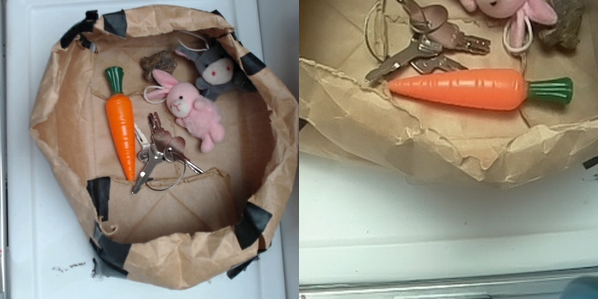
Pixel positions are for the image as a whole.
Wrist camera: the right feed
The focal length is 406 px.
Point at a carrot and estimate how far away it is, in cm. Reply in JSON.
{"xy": [465, 92], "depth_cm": 28.0}
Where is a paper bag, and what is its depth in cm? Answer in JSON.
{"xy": [325, 107], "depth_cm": 18.0}
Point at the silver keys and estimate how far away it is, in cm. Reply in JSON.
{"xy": [421, 48], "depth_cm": 29.6}
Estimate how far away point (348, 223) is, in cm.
28.7
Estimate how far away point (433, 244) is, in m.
0.284
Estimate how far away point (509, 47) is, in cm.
29.2
